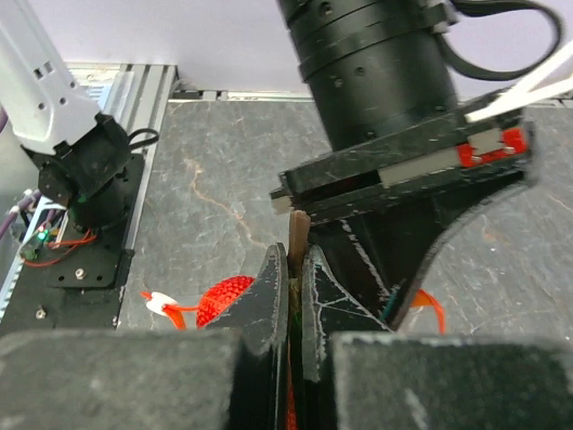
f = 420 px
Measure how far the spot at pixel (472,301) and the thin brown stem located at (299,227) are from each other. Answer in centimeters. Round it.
Roughly 41 cm.
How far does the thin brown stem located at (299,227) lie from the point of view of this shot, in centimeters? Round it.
About 13 cm from the camera.
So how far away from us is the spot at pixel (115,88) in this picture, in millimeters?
668 mm, roughly.
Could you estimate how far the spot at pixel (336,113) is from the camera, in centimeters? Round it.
Approximately 16 cm.
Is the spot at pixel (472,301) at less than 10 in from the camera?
Nope
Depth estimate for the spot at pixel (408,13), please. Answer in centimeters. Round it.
Maybe 15 cm.
